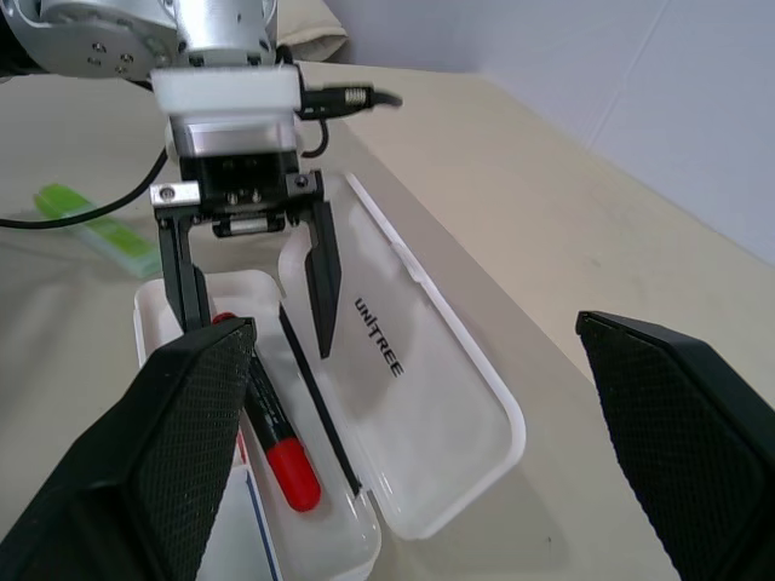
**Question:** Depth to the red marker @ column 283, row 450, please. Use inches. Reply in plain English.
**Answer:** Roughly 9.5 in from the viewpoint.

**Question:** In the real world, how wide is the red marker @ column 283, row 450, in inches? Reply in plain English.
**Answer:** Maybe 0.7 in.

